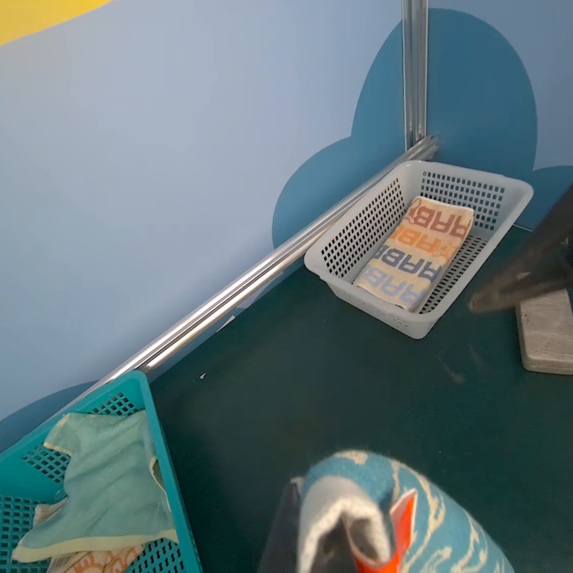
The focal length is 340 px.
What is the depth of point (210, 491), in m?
0.491
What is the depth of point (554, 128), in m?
0.582
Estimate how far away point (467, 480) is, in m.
0.429
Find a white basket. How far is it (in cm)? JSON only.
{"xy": [348, 234], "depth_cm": 65.4}
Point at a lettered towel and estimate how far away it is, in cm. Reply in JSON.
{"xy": [416, 252], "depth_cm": 65.1}
